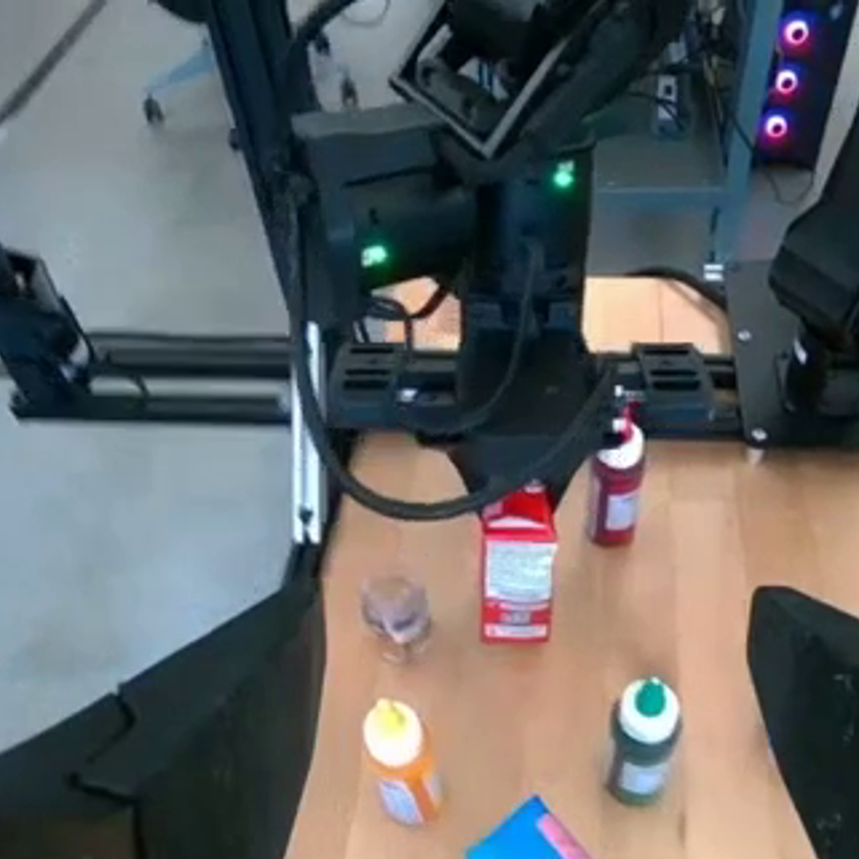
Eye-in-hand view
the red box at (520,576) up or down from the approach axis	down
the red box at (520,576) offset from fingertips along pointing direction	12.8 inches
